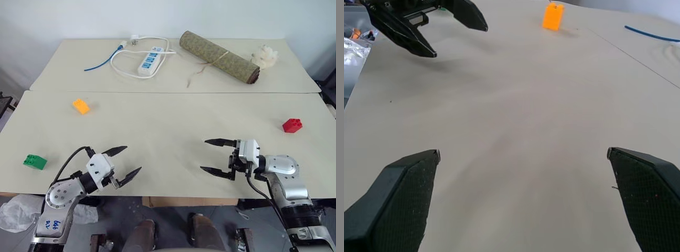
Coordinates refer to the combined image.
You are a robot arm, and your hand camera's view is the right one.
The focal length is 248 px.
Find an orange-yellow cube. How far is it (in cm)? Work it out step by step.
Location: (553, 17)
Opposite edges: (551, 29), (555, 3)
Apparent span = sqrt((555 - 551)**2 + (29 - 3)**2) = 26 px
Real span ~ 4.9 cm
Distance = focal length * real span / apparent span = 248 * 4.9 / 26 = 46.7 cm
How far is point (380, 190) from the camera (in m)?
0.07
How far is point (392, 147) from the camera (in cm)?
17.9
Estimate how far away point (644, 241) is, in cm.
7.6
